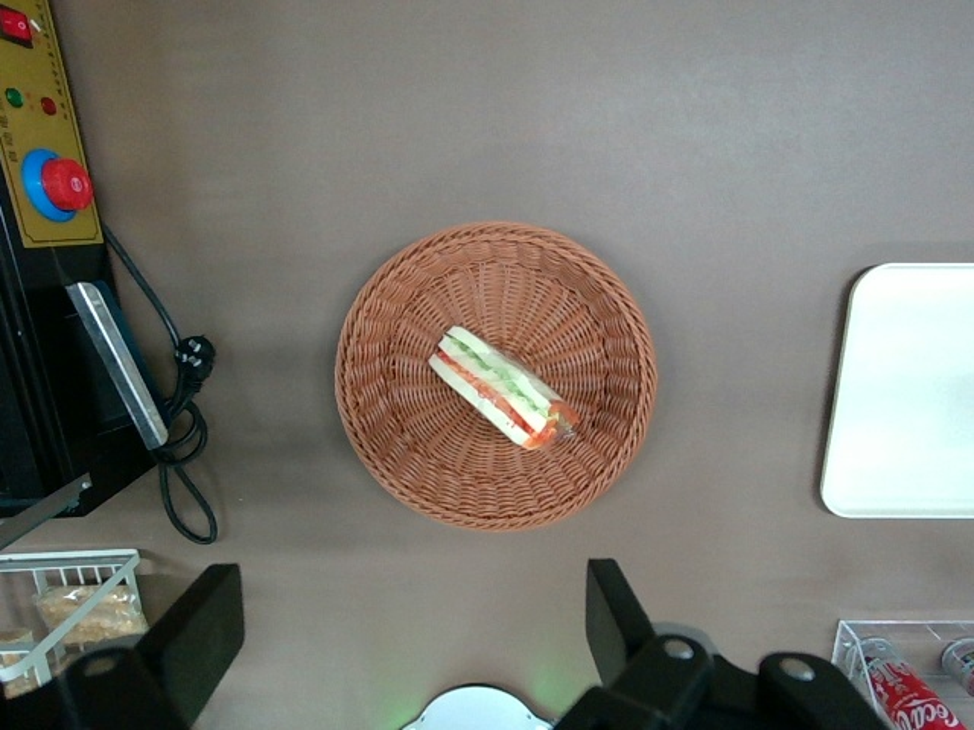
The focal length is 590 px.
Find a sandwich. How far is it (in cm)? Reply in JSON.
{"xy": [501, 387], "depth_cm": 50.2}
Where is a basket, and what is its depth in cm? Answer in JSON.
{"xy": [381, 441], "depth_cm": 57.6}
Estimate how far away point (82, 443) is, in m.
0.503
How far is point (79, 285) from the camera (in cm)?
47.9
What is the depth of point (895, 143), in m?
0.534
